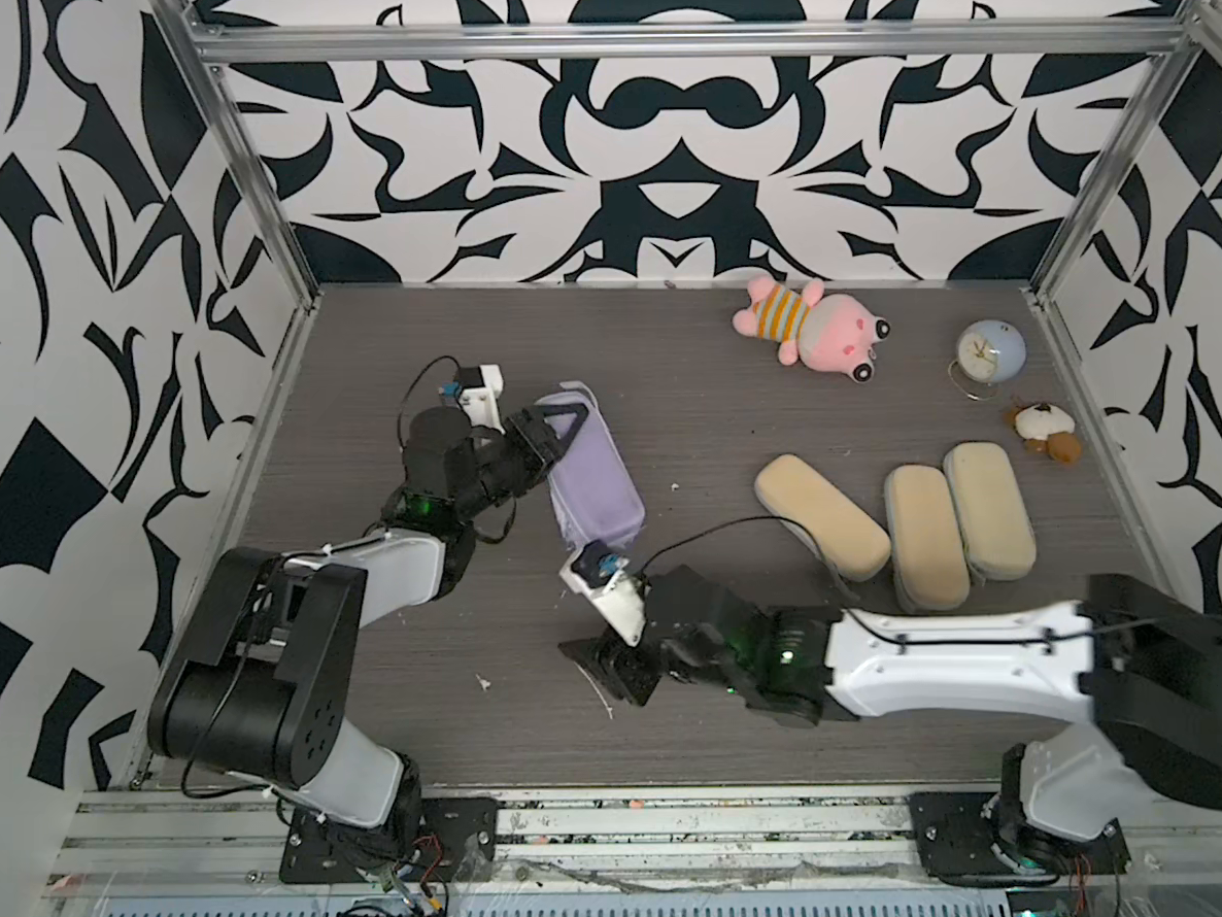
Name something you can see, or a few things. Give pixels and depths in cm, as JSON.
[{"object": "brown white plush toy", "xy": [1046, 428], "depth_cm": 103.1}, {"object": "pink plush toy", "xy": [823, 331], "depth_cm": 109.4}, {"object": "blue alarm clock", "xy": [991, 352], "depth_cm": 105.1}]
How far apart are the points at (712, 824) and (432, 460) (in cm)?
45.2
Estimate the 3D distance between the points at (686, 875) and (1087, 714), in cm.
46.5
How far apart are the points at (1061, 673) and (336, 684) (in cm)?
43.9
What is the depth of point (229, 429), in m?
1.069
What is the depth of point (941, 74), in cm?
100.8
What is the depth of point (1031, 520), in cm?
95.1
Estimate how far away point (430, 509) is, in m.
0.730
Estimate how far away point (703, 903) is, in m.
0.723
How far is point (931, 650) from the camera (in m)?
0.524
